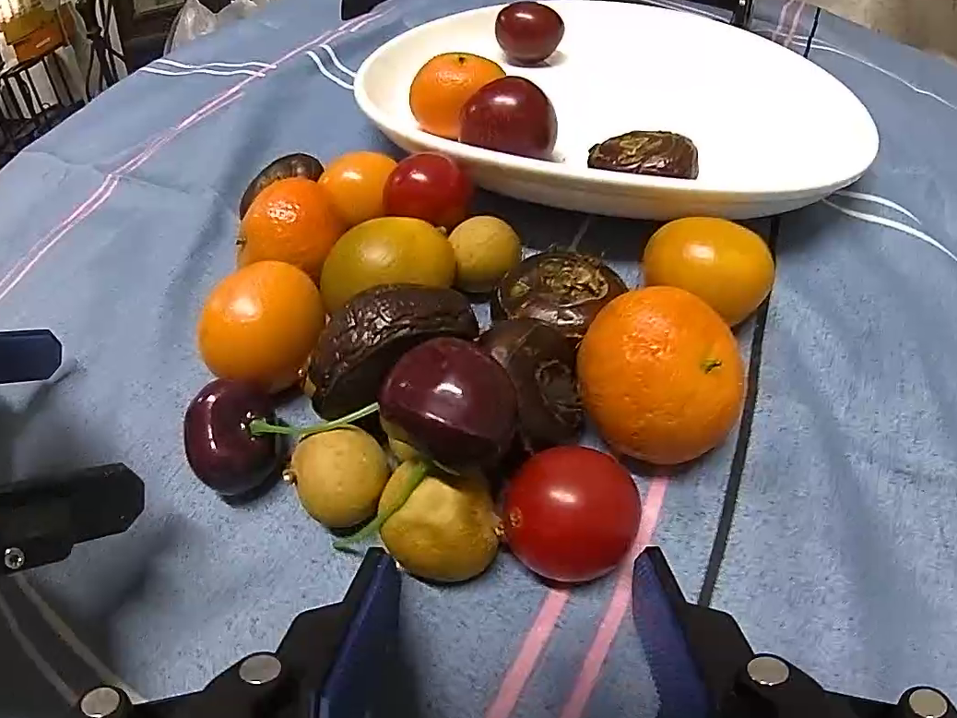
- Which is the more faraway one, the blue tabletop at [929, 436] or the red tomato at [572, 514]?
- The blue tabletop
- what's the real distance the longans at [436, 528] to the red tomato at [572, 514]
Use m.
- Around 0.028 metres
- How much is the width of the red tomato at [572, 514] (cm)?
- Around 3.0 centimetres
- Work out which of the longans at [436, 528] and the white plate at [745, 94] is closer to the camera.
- The longans
